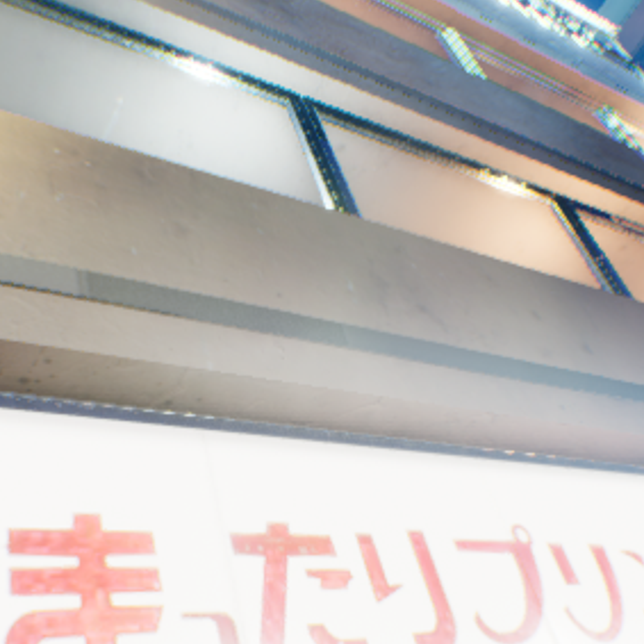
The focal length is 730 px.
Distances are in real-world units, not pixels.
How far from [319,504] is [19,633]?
1.34 meters

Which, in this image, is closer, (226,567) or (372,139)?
(226,567)

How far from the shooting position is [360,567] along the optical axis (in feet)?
9.41

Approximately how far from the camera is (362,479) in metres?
3.24

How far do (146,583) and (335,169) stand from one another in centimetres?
341

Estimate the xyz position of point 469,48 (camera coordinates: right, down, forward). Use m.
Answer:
(1.71, -3.13, 9.34)

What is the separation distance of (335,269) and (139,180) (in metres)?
1.07

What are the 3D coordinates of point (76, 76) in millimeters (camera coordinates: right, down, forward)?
(-1649, -1590, 5045)

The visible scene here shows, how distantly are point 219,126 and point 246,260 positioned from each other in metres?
2.41

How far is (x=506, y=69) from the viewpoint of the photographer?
9692 mm

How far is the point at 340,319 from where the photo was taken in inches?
141

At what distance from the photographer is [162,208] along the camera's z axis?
136 inches

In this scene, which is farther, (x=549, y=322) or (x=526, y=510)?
(x=549, y=322)

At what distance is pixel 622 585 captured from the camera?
3673 mm

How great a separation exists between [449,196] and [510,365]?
294 centimetres

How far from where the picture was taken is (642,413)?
180 inches

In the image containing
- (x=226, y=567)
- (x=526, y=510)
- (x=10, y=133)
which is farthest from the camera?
(x=526, y=510)

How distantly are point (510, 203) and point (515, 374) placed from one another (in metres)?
3.30

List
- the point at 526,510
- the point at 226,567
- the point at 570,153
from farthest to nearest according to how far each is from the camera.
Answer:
the point at 570,153 → the point at 526,510 → the point at 226,567

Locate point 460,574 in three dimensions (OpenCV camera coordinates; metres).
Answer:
(0.61, 1.13, 3.13)

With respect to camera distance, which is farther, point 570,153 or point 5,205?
point 570,153

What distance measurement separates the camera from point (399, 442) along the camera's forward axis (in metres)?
3.55

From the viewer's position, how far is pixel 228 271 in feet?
11.1
